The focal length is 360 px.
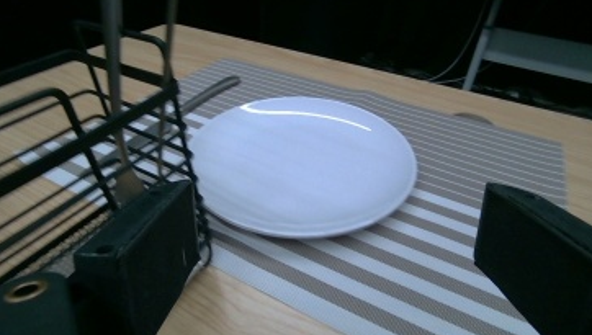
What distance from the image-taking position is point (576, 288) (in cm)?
6.2

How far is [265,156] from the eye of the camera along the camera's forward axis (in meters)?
0.331

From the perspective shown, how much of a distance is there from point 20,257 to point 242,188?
6.29 inches

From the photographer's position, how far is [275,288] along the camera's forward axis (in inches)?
8.99

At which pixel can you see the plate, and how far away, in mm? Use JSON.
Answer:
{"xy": [301, 164], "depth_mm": 323}

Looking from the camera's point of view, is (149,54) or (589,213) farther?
(149,54)

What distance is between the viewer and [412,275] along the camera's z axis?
9.27 inches

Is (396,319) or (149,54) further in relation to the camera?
(149,54)

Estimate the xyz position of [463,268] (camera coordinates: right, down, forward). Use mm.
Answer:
(115, 70, 239)

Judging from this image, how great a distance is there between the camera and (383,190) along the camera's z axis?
0.953ft

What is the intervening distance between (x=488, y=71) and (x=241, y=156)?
1.937 metres

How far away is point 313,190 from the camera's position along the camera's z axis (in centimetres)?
29.6

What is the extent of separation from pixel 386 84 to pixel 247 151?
0.233 m

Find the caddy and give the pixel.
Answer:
[58,149]

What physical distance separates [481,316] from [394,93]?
0.980 ft

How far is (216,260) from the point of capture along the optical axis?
0.803ft

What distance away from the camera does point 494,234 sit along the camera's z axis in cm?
8.3

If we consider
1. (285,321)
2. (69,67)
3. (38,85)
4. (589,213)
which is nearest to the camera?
(285,321)

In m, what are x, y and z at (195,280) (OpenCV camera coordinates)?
(-0.066, 0.074, 0.233)
